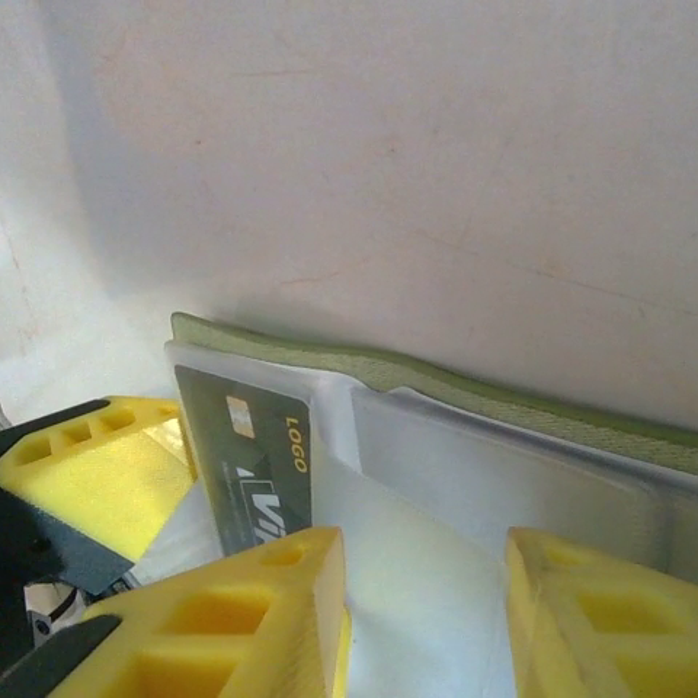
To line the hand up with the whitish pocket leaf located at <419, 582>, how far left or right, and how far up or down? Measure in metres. left: 0.00 metres; down: 0.03 metres
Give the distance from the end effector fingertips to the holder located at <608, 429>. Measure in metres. around 0.04 metres
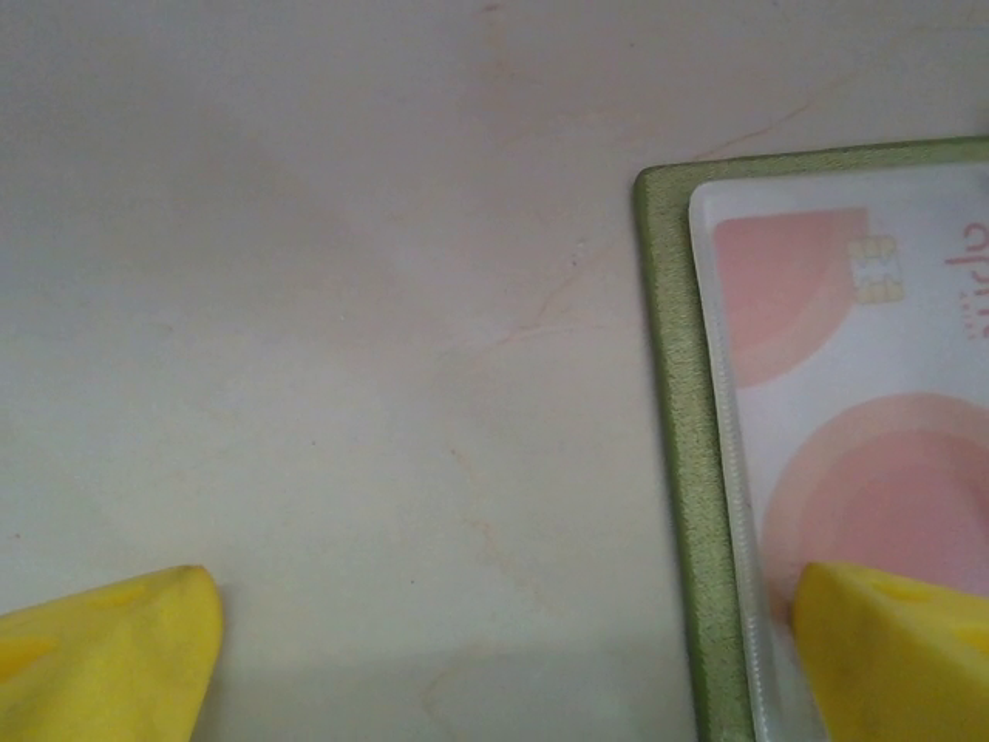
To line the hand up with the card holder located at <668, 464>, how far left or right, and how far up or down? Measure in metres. right: 0.03 metres; up: 0.01 metres
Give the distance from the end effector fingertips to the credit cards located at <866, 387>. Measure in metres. around 0.07 metres
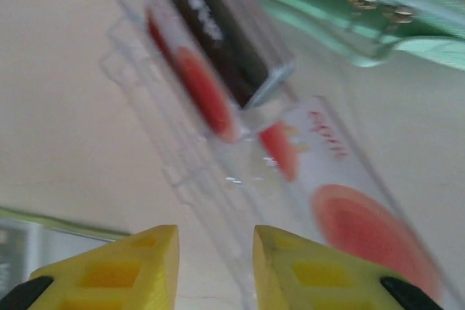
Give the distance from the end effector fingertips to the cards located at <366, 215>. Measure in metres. around 0.06 metres
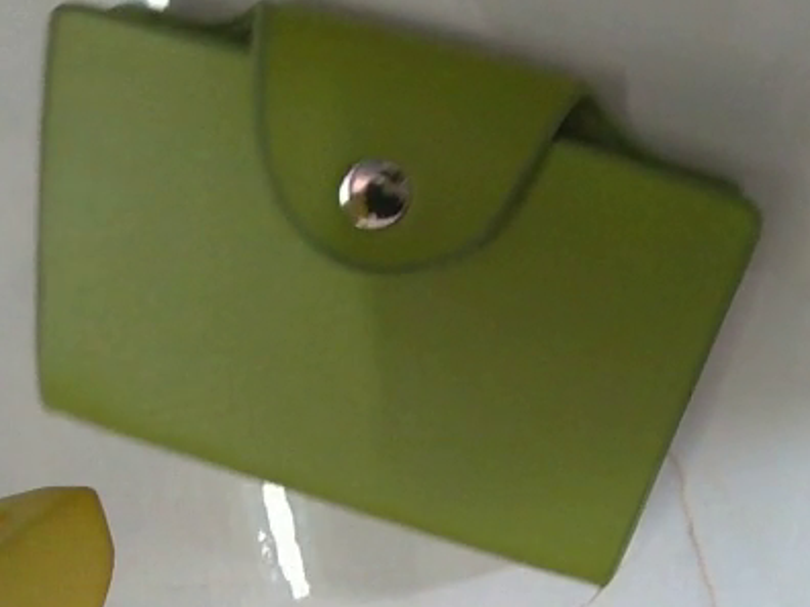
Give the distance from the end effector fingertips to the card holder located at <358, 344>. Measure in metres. around 0.04 metres
